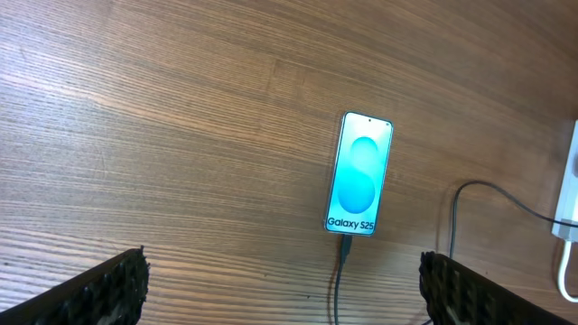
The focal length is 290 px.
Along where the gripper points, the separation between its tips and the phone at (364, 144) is 26.2 centimetres.
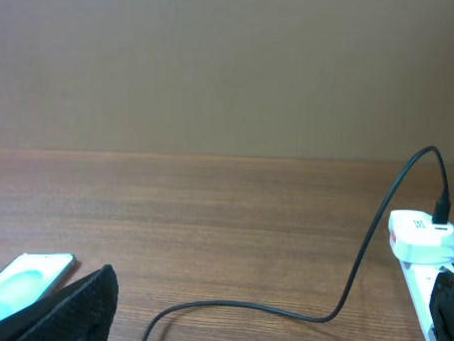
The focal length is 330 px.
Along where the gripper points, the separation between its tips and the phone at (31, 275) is 19.1 centimetres.
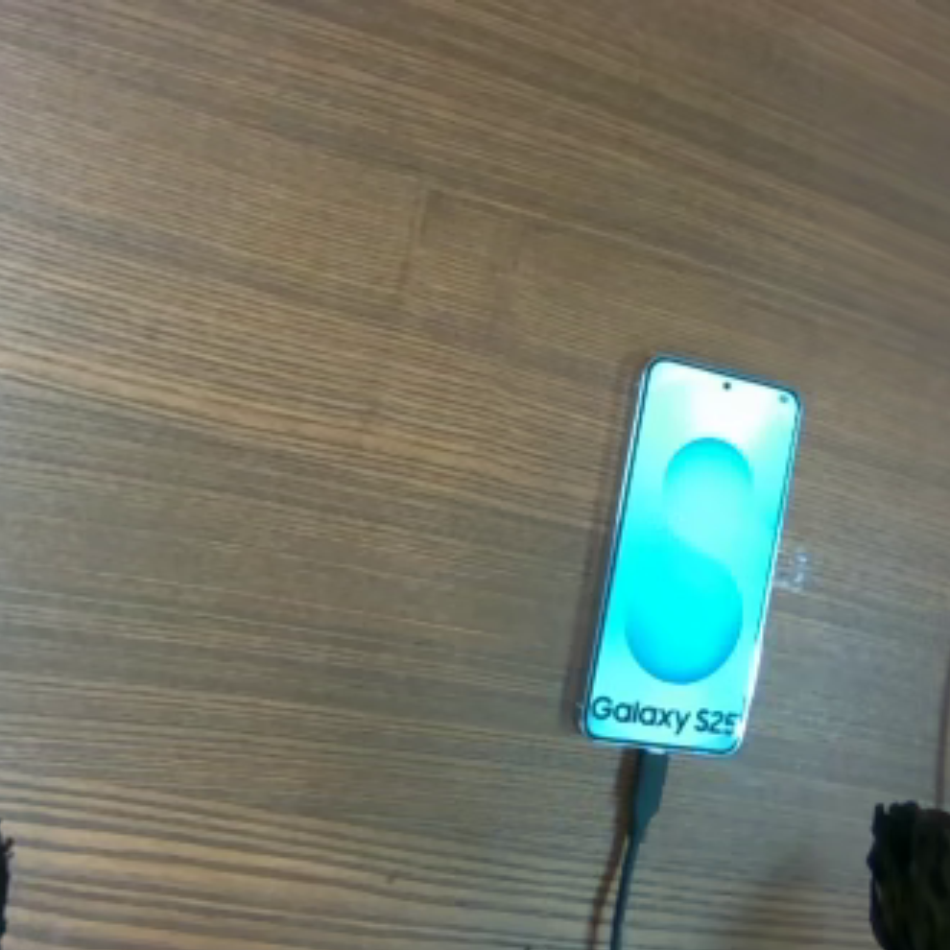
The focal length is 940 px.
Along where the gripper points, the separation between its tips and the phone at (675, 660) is 22.6 centimetres.
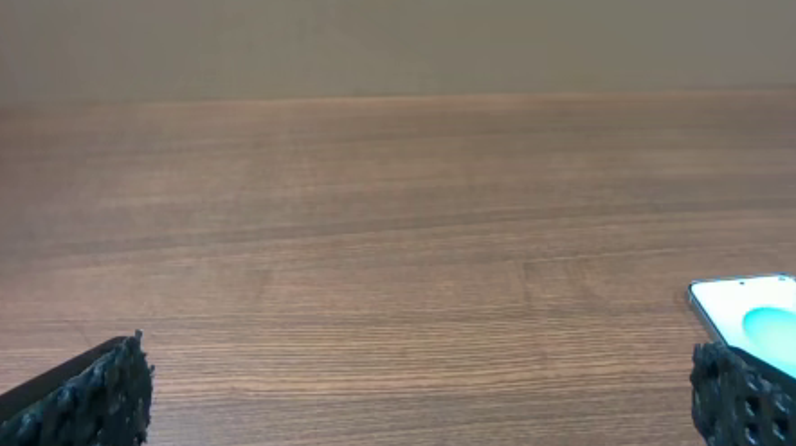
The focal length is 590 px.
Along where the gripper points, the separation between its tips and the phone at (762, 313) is 19.1 centimetres.
